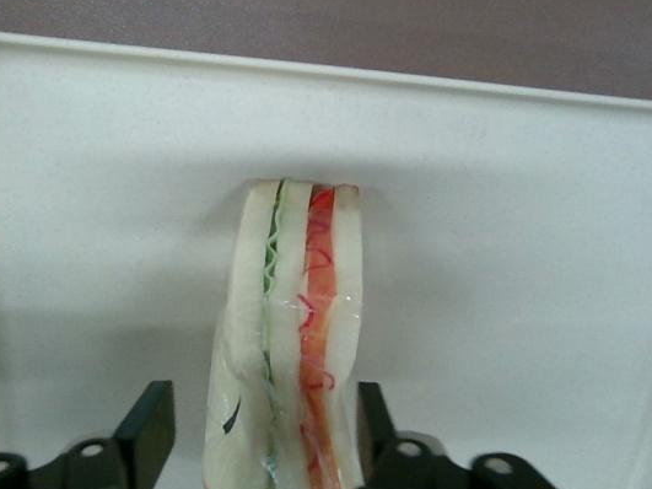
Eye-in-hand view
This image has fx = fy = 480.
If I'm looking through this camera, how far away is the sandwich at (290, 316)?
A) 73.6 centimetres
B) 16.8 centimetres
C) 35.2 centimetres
B
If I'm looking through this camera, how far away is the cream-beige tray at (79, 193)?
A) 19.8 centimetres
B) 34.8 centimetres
A
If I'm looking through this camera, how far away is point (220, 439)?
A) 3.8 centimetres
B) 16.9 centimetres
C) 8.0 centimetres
B
